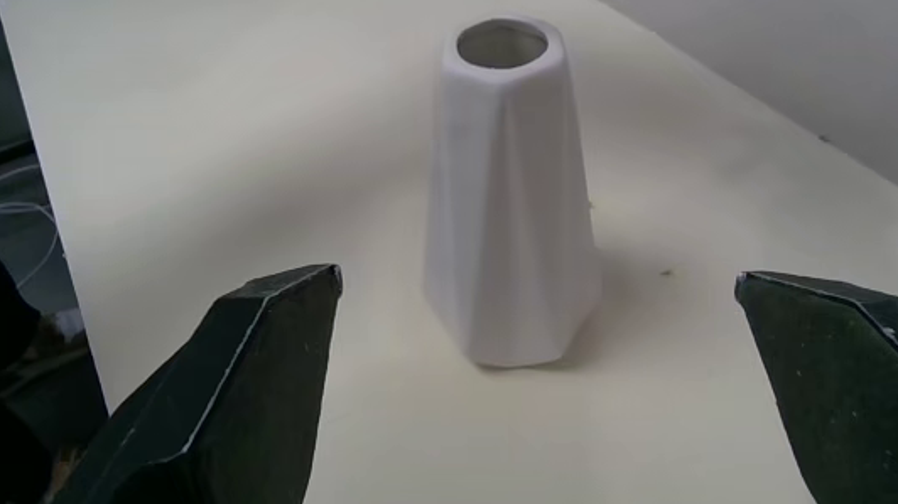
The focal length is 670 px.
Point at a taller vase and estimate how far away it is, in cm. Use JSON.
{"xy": [512, 272], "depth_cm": 25.6}
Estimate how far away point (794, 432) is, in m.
0.09
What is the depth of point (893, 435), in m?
0.07
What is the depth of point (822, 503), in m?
0.08
